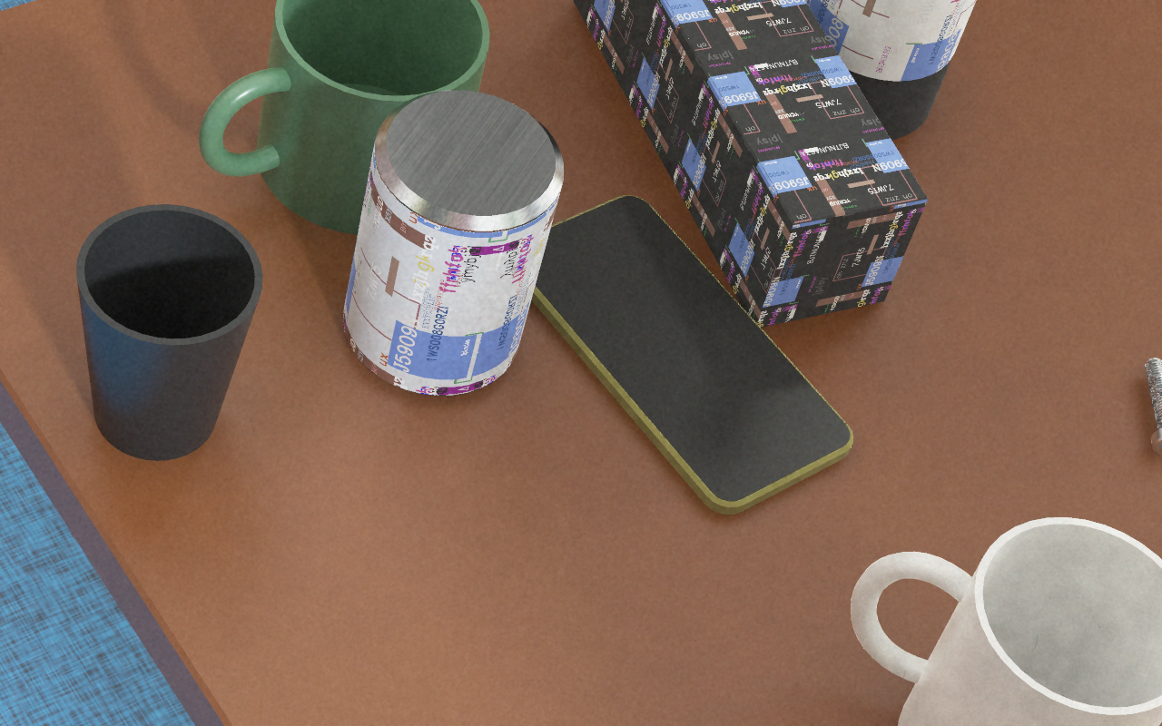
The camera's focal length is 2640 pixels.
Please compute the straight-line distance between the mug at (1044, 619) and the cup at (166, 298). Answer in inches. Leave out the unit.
14.3
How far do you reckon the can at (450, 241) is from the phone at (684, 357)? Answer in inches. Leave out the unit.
5.8
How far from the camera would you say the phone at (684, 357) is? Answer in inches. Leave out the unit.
43.5
